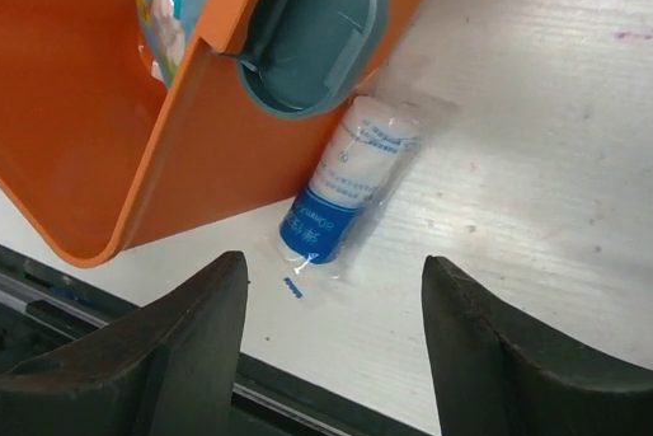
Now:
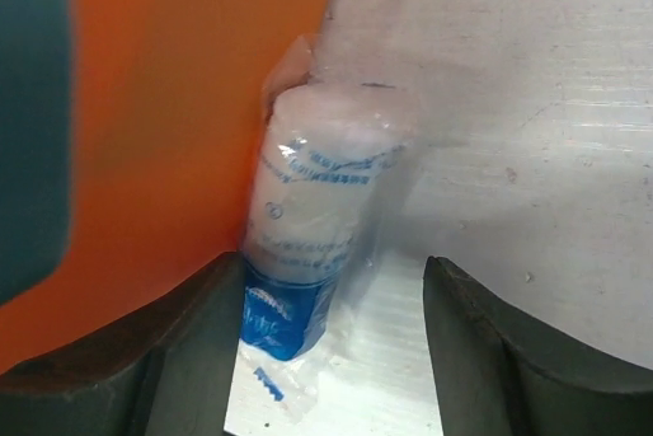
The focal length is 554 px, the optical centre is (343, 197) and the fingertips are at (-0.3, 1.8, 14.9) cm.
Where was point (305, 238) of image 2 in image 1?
[354, 178]
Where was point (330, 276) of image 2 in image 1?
[361, 207]
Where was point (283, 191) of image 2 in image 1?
[351, 146]
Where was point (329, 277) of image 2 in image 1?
[360, 208]
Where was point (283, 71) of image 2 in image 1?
[360, 85]
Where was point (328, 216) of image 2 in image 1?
[370, 167]
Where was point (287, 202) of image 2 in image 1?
[351, 153]
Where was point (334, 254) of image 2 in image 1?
[366, 194]
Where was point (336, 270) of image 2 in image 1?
[364, 204]
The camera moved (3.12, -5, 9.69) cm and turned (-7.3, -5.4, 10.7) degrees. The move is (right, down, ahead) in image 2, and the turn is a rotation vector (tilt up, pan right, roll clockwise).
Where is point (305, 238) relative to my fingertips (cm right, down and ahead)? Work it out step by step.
Same point in image 1: (354, 178)
Lens distortion: small
Corrected for the turn = (354, 178) rotated by (7.3, 5.4, -10.7) degrees = (396, 100)
Shift in y = 100 - 238 = -138 px
Pixels from centre = 100 - 197 = -97 px
Depth = (focal length × move down - pixels from centre × move ahead) / shift = (554 × (-5) - (-97) × 9.69) / (-138) = (-2770 - (-939.93)) / (-138) = -1830.07 / (-138) = 13.3 cm
Right of the camera = (x - centre x) × depth / focal length = (305 - 343) × 13.3 / 554 = -0.9 cm
Down from the camera = (y - centre y) × depth / focal length = (238 - 197) × 13.3 / 554 = 1.0 cm
From the fingertips = (right, down, depth) - fingertips = (-0.9, 1.0, 13.3) - (-0.3, 1.8, 14.9) = (-0.6, -0.8, -1.6) cm
Between the fingers? maybe
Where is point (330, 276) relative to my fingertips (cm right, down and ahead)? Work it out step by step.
Same point in image 1: (361, 207)
Lens distortion: small
Corrected for the turn = (361, 207) rotated by (7.3, 5.4, -10.7) degrees = (409, 128)
Shift in y = 128 - 276 = -148 px
Pixels from centre = 128 - 197 = -69 px
Depth = (focal length × move down - pixels from centre × move ahead) / shift = (554 × (-5) - (-69) × 9.69) / (-148) = (-2770 - (-668.61)) / (-148) = -2101.39 / (-148) = 14.2 cm
Right of the camera = (x - centre x) × depth / focal length = (330 - 343) × 14.2 / 554 = -0.3 cm
Down from the camera = (y - centre y) × depth / focal length = (276 - 197) × 14.2 / 554 = 2.0 cm
From the fingertips = (right, down, depth) - fingertips = (-0.3, 2.0, 14.2) - (-0.3, 1.8, 14.9) = (0.0, 0.2, -0.7) cm
Between the fingers? yes
